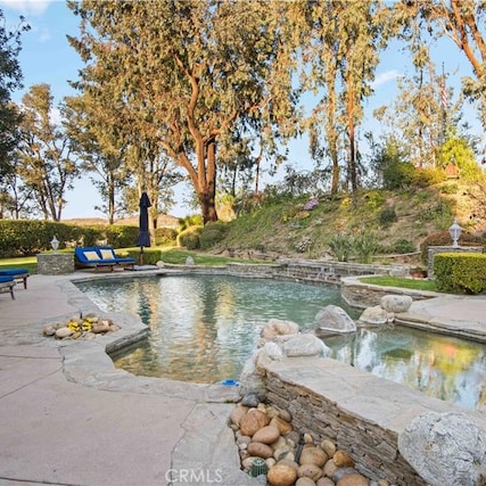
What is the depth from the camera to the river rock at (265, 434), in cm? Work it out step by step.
Opposite edges: (252, 441), (279, 431)
Actual size across the line of sight ≈ 18.9 cm
Size in the image = √((279 − 252)² + (441 − 431)²) = 29 px
Focal length ≈ 400 px
Distance from the camera = focal length × actual size / size in the image = 400 × 18.9 / 29 = 260.7 cm
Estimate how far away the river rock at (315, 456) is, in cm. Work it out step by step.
Opposite edges: (299, 458), (328, 458)
Actual size across the line of sight ≈ 17.8 cm
Size in the image = 328 − 299 = 29 px
Distance from the camera = focal length × actual size / size in the image = 400 × 17.8 / 29 = 245.5 cm
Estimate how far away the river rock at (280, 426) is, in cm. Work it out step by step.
Opposite edges: (272, 417), (289, 432)
Actual size across the line of sight ≈ 16.1 cm
Size in the image = √((289 − 272)² + (432 − 417)²) = 23 px
Distance from the camera = focal length × actual size / size in the image = 400 × 16.1 / 23 = 280.0 cm
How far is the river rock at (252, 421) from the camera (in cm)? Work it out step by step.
Opposite edges: (240, 431), (266, 413)
Actual size across the line of sight ≈ 22.1 cm
Size in the image = √((266 − 240)² + (431 − 413)²) = 32 px
Distance from the camera = focal length × actual size / size in the image = 400 × 22.1 / 32 = 276.2 cm
